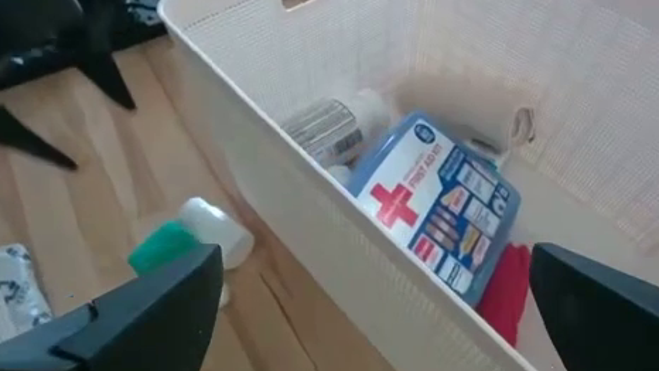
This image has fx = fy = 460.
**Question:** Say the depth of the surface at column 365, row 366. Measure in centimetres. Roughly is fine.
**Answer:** 38 cm, roughly.

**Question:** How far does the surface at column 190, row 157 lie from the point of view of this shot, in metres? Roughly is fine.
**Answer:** Approximately 0.51 m.

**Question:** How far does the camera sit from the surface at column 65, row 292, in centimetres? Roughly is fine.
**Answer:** It's roughly 42 cm from the lens.

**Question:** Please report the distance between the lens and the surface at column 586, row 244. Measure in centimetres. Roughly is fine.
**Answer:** Maybe 43 cm.

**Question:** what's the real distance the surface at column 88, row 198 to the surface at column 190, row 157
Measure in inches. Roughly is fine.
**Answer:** Best guess: 4 in.

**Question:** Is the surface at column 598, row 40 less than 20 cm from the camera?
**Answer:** no

